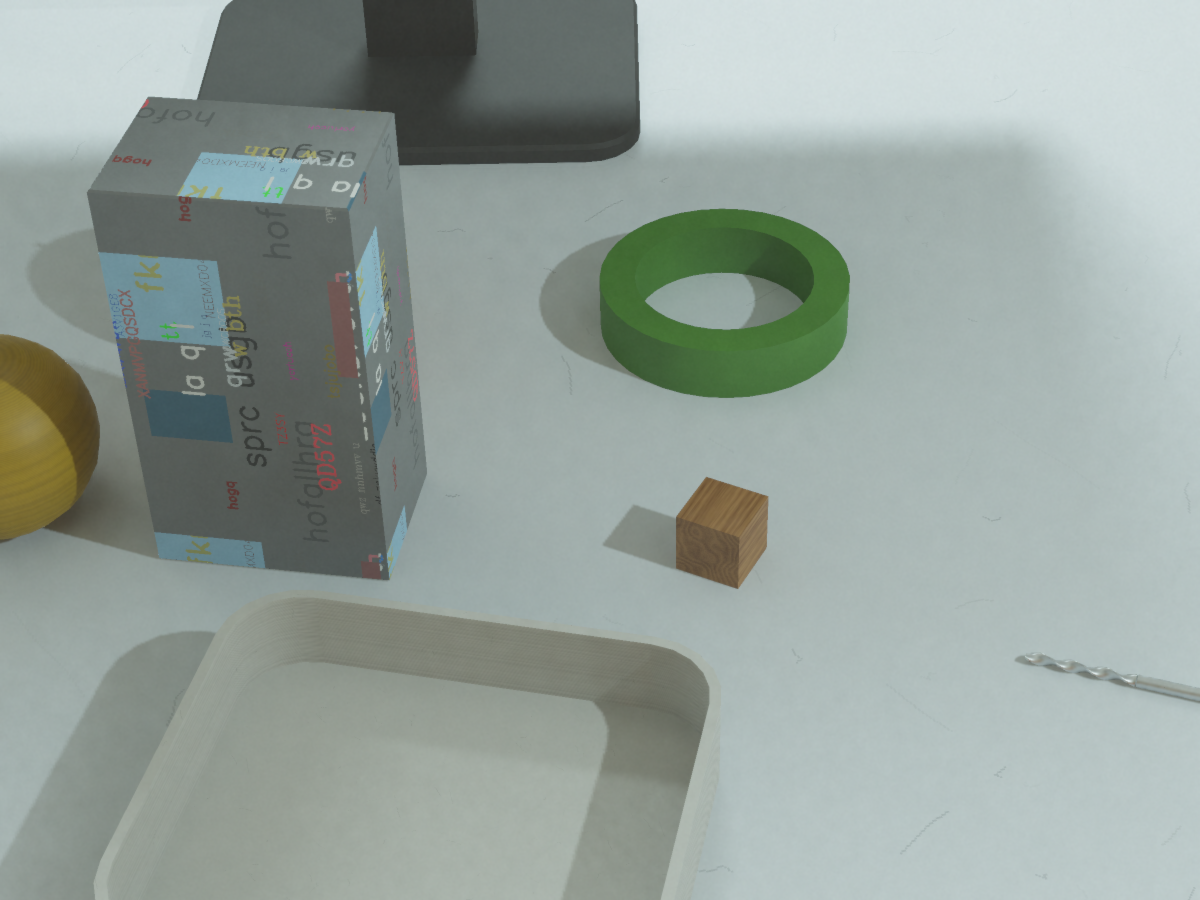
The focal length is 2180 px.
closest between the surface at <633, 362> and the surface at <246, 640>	the surface at <246, 640>
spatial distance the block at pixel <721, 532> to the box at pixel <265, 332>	180 mm
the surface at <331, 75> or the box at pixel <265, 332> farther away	the surface at <331, 75>
